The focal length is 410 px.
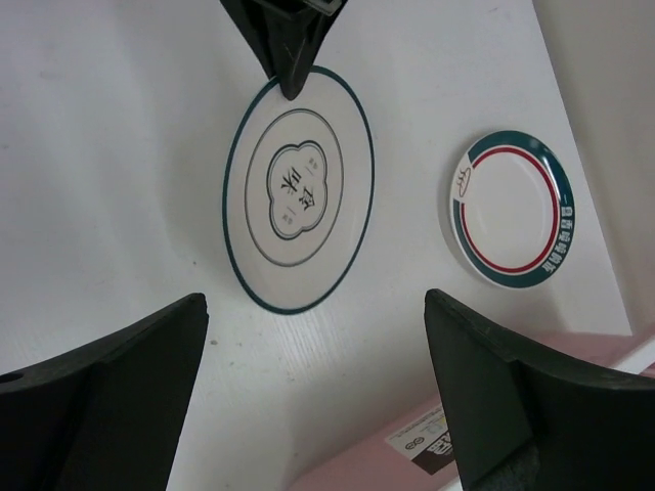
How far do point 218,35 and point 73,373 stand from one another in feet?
1.17

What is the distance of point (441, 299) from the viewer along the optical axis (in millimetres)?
131

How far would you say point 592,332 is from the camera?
0.50 meters

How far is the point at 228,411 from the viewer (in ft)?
1.14

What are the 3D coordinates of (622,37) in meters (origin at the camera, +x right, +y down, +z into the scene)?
(0.316, -0.228, 0.431)

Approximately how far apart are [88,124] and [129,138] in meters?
0.03

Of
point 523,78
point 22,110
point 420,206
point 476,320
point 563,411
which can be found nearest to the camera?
point 563,411

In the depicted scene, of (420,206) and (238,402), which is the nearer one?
(238,402)

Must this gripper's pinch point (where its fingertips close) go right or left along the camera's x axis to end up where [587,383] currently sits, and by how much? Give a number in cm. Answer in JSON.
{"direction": "right", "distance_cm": 4.6}

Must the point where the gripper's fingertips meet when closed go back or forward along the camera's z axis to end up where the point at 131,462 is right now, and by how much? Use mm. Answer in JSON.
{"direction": "back", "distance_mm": 57}

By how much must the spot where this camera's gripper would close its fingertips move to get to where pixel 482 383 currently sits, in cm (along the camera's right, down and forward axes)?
(4.1, 1.2, -5.5)

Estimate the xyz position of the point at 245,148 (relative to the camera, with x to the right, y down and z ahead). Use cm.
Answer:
(-5.2, -6.2, 25.1)

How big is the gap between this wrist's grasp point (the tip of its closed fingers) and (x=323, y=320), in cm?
23.4

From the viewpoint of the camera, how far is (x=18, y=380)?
0.07 m

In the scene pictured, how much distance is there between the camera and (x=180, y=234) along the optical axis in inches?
13.42

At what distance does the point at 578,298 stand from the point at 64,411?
0.55 metres

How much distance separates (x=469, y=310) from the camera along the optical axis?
0.392 feet

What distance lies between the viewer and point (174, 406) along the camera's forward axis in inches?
4.61

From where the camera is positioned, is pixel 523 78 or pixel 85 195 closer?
pixel 85 195

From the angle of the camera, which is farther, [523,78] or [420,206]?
[523,78]

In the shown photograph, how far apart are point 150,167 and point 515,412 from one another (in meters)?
0.33

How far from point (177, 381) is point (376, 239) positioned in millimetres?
300

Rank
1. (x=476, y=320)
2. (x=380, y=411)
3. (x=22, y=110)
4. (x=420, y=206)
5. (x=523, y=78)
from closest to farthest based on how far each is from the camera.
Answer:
(x=476, y=320) → (x=22, y=110) → (x=380, y=411) → (x=420, y=206) → (x=523, y=78)

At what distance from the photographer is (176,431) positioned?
0.392ft

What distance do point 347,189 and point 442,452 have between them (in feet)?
0.71

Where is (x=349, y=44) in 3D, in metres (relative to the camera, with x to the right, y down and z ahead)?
(0.020, -0.205, 0.403)

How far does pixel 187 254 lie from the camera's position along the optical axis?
34.2 centimetres
